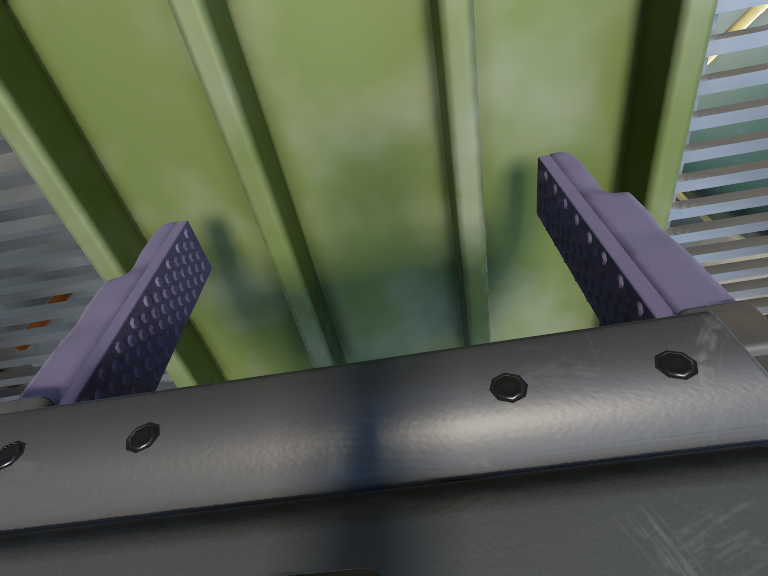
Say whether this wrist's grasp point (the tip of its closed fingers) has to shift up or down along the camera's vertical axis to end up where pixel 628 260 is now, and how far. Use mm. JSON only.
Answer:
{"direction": "down", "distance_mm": 18}

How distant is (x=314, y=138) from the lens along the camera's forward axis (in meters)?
0.167

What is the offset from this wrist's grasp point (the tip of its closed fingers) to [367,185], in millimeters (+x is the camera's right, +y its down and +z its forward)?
(0, -16, 28)

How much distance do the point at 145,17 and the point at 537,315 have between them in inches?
7.60

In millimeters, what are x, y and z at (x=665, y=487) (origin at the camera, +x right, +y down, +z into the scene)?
(28, 20, 46)

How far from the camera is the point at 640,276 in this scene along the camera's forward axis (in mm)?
91

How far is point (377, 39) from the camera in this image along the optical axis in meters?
0.148

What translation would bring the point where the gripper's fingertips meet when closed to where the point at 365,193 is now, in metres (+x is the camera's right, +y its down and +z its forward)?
(0.000, -0.014, 0.030)

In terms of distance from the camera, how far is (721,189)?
0.721 meters

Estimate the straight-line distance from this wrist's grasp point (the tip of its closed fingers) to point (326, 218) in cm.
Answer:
4.0

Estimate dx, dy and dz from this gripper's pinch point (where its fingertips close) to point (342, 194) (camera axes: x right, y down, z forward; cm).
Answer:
(-0.9, -1.3, 3.0)

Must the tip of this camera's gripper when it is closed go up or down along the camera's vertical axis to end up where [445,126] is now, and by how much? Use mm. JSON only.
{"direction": "up", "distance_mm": 29}

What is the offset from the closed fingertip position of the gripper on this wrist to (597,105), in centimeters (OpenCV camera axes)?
(8.2, -4.1, 1.2)

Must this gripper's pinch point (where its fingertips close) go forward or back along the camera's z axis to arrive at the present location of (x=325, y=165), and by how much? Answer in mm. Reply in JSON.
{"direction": "forward", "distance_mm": 23}

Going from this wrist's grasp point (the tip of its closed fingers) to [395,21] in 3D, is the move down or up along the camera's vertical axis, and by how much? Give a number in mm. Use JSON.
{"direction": "up", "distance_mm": 60}

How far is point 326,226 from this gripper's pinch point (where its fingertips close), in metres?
0.042

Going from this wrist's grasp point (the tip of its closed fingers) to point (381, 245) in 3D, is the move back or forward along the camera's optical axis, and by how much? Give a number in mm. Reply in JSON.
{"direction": "forward", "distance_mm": 45}

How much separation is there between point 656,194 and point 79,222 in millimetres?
197

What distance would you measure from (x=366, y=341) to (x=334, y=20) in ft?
0.458

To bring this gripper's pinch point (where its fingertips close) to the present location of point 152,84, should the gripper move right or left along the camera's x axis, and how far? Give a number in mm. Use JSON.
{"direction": "left", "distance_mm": 71}
